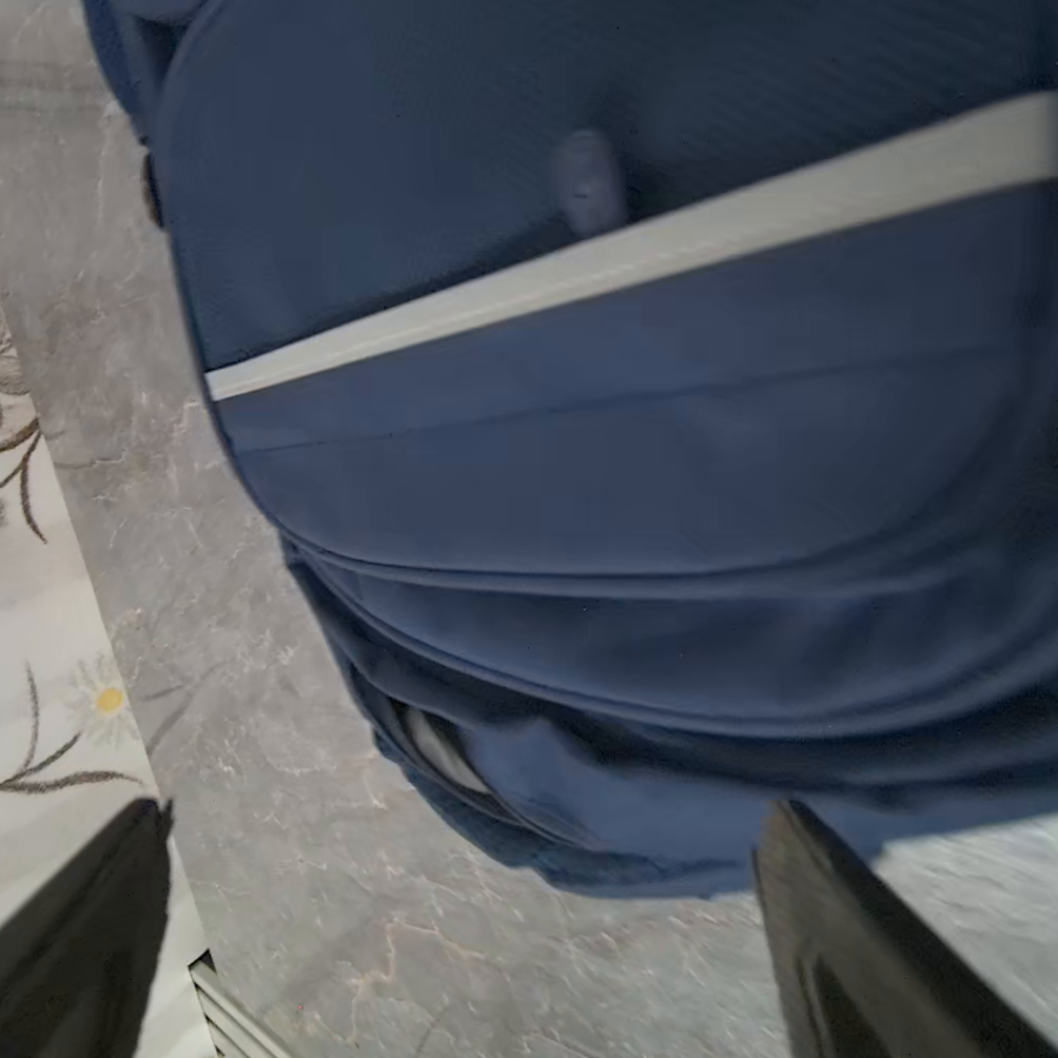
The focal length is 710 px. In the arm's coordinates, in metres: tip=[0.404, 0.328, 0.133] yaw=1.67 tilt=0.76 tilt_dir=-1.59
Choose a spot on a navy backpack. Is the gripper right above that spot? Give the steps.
Navy backpack: at (808, 228)
Spot straight below the gripper: (684, 621)
Gap right in the picture: about 0.012 m
Gap up in the picture: about 0.072 m
Picture right, in the arm's axes = (cos(yaw), sin(yaw)) = (cos(1.67), sin(1.67)) = (-0.099, 0.995)
Picture up, in the arm's axes = (-sin(yaw), cos(yaw)) = (-0.995, -0.099)
Move = gap right * picture right + gap up * picture up = 0.012 * (-0.099, 0.995) + 0.072 * (-0.995, -0.099) = (-0.073, 0.005) m
Target = tip + move = (0.404, 0.328) + (-0.073, 0.005) = (0.331, 0.333) m
Length of the move = sqrt((-0.073)^2 + 0.005^2) = 0.073 m
Lined up (within 0.02 m)? 0.073 >= 0.02, so no
